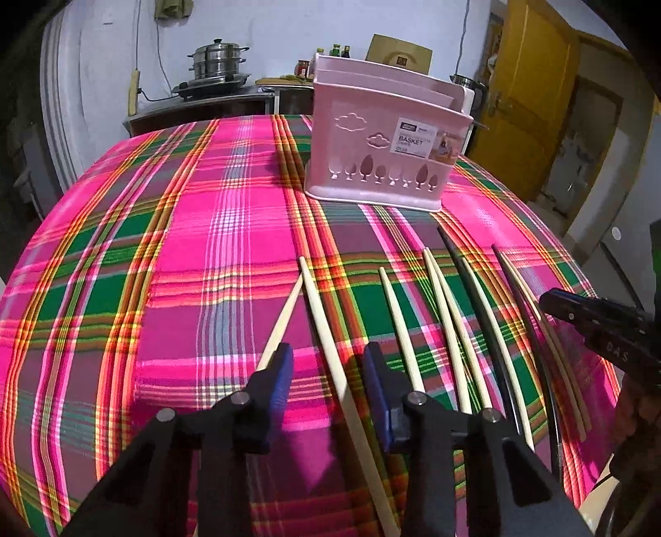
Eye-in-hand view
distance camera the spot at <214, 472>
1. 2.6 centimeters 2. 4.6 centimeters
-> 2.
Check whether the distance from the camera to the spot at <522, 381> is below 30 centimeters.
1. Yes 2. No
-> 1.
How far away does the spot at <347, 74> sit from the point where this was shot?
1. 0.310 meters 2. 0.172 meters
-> 2.
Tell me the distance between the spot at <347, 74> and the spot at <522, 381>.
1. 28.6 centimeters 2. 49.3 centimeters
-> 1.
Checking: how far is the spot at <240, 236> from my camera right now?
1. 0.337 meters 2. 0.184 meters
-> 2.
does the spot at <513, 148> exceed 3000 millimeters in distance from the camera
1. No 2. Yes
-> 1.
